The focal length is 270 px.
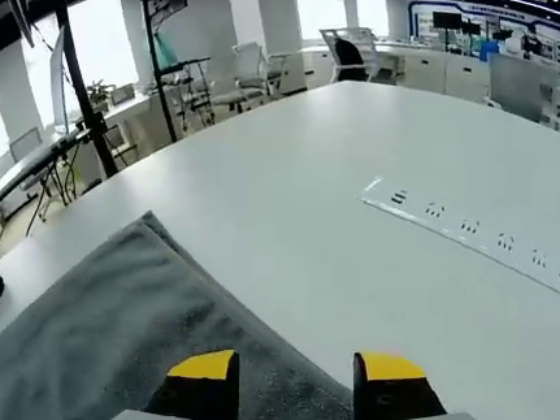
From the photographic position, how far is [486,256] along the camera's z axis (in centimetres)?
19.1

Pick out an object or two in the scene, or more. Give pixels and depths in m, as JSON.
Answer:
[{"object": "white power strip", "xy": [485, 246], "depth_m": 0.200}, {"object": "table", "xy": [380, 138], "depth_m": 0.419}, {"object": "towel", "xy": [108, 345], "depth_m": 0.176}]

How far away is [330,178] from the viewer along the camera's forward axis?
1.092 feet

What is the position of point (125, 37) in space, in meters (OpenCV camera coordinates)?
(-2.451, -2.787, 3.184)

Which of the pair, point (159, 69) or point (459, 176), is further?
point (159, 69)

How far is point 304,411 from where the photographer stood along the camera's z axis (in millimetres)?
123

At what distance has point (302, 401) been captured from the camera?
129 millimetres

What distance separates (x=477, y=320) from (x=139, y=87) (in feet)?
15.56

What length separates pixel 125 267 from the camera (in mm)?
253

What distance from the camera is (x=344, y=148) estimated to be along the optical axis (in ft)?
1.31

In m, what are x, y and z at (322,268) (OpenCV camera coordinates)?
(0.035, 0.048, 0.219)

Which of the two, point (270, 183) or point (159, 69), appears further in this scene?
point (159, 69)

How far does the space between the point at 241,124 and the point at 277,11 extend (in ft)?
13.27

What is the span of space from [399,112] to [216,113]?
3003 millimetres

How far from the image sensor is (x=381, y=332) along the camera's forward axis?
0.534 feet

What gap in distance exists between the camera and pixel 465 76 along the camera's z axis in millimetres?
1678

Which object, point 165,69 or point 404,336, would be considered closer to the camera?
point 404,336

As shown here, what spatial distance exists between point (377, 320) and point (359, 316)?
1.3 cm
